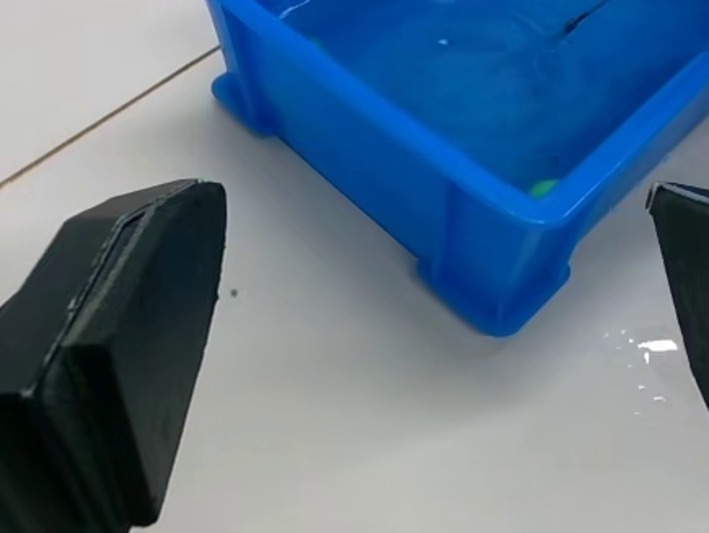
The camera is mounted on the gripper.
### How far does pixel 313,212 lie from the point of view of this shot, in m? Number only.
0.269

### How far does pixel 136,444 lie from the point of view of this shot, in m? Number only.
0.066

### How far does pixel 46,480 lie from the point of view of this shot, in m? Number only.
0.062

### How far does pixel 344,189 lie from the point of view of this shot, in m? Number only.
0.268

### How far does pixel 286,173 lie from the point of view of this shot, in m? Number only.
0.281

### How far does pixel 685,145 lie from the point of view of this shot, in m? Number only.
0.278

